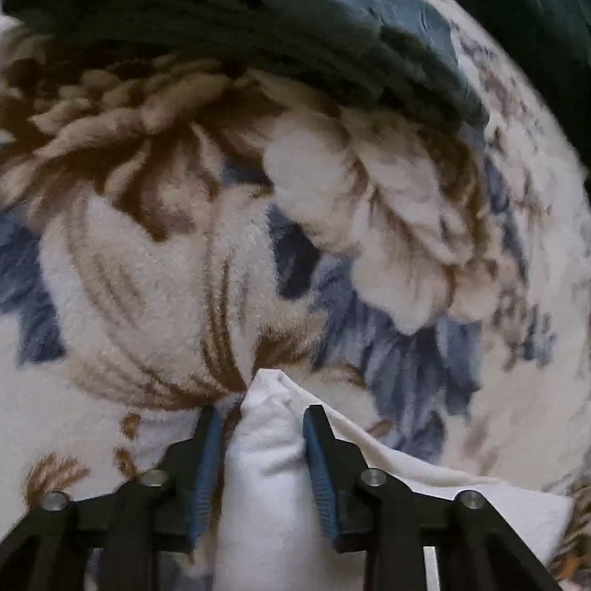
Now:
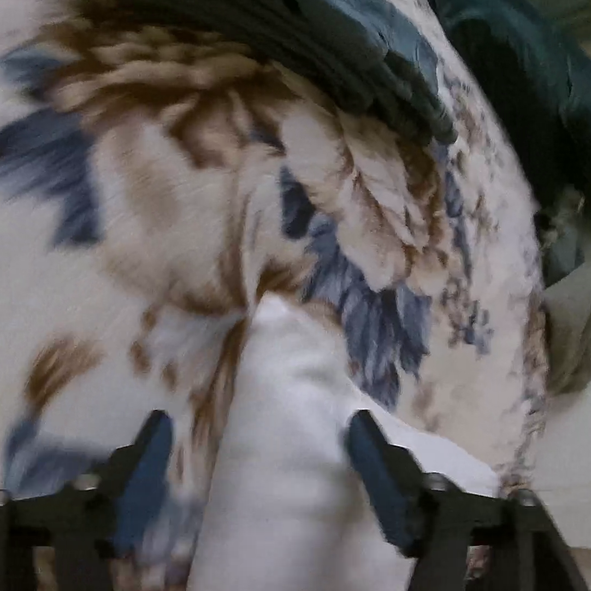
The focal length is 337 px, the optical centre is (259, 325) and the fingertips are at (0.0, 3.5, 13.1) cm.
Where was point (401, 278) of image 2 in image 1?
[442, 308]
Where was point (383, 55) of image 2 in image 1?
[378, 35]
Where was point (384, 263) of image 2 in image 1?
[418, 296]
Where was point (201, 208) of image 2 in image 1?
[170, 290]
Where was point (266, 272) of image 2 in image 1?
[262, 345]
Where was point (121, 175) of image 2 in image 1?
[73, 270]
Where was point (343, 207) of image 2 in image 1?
[358, 240]
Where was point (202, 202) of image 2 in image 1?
[171, 282]
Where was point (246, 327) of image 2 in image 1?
[244, 414]
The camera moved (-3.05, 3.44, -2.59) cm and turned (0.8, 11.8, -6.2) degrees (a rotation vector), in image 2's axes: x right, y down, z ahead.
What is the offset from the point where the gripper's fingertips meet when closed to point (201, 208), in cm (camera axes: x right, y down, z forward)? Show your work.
Match in image 1: (170, 290)
Lens distortion: small
Without the rotation = (170, 290) rotated by (-0.8, -11.8, 6.2) degrees = (95, 278)
Parallax in x = 95 - 201 = -106 px
Pixels from centre = 95 - 259 = -164 px
Depth = (focal length * move right - pixels from centre * move ahead) / parallax = (337 * (-3.05) - (-164) * (-2.59)) / (-106) = (-1027.85 - 424.76) / (-106) = -1452.61 / (-106) = 13.7 cm
Right of the camera: about -2.5 cm
Down from the camera: about -5.1 cm
From the fingertips = (right, down, depth) - fingertips = (-2.5, -5.1, 13.7) - (0.0, 3.5, 13.1) = (-2.5, -8.6, 0.6) cm
Between the fingers? no
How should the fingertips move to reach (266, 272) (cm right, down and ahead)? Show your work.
Match in image 1: (262, 345)
Lens distortion: small
Without the rotation = (262, 345) rotated by (-0.8, -11.8, 6.2) degrees = (189, 347)
Parallax in x = 189 - 266 = -77 px
Pixels from centre = 189 - 259 = -70 px
Depth = (focal length * move right - pixels from centre * move ahead) / parallax = (337 * (-3.05) - (-70) * (-2.59)) / (-77) = (-1027.85 - 181.3) / (-77) = -1209.15 / (-77) = 15.7 cm
Right of the camera = (x - centre x) * depth / focal length = (266 - 259) * 15.7 / 337 = 0.3 cm
Down from the camera = (y - centre y) * depth / focal length = (272 - 325) * 15.7 / 337 = -2.5 cm
From the fingertips = (right, down, depth) - fingertips = (0.3, -2.5, 15.7) - (0.0, 3.5, 13.1) = (0.3, -6.0, 2.6) cm
Between the fingers? no
